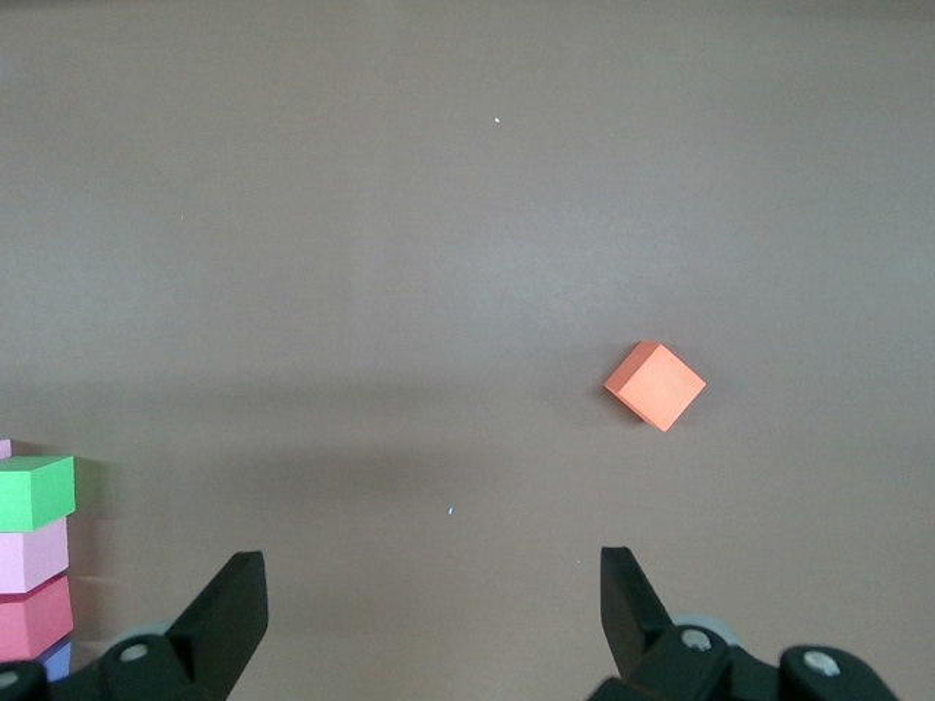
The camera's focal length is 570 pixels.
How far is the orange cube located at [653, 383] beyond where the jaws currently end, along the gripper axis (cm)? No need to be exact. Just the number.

36

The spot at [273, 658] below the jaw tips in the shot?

yes

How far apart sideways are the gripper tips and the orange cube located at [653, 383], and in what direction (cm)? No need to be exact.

right: 19

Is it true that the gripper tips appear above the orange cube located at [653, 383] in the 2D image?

no

